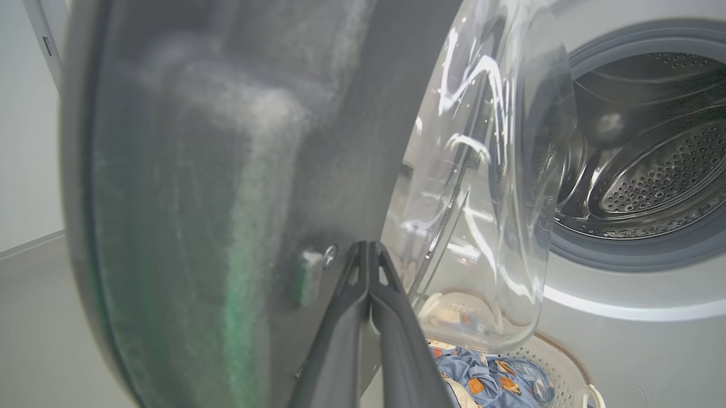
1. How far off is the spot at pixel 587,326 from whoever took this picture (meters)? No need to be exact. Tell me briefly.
That's 0.44m.
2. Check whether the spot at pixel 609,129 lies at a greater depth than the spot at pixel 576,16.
yep
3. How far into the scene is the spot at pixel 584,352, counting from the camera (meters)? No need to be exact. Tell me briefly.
That's 0.46m.
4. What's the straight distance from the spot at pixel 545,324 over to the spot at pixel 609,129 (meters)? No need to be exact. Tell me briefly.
They're about 0.42m apart.
